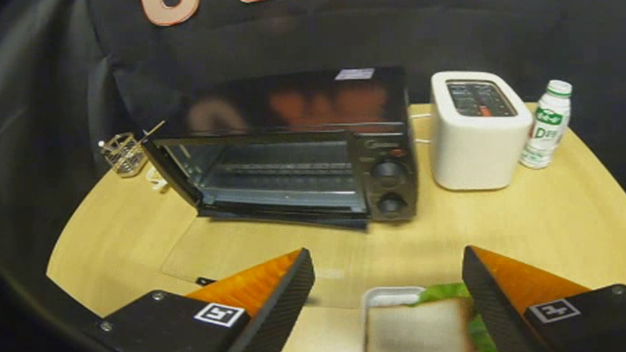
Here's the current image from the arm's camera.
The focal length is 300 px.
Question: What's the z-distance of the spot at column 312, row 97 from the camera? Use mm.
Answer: 374 millimeters

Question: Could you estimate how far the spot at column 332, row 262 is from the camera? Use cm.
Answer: 38.3 centimeters

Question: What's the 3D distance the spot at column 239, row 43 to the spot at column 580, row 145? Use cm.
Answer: 90.3 centimeters

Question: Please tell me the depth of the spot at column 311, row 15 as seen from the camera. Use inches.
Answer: 25.3 inches

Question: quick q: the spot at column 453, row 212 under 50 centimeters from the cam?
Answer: Yep

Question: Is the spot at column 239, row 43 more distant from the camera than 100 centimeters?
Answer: Nope

